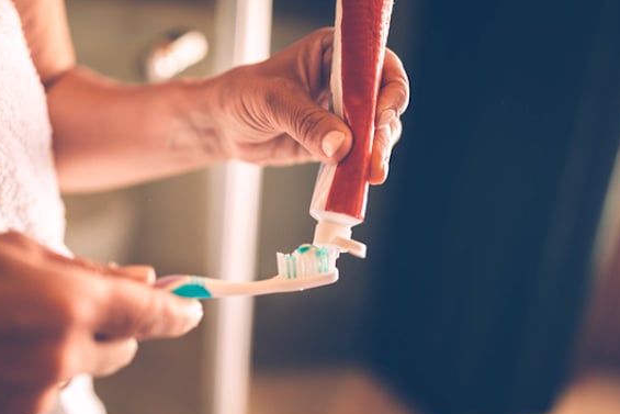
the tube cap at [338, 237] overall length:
2.7 cm
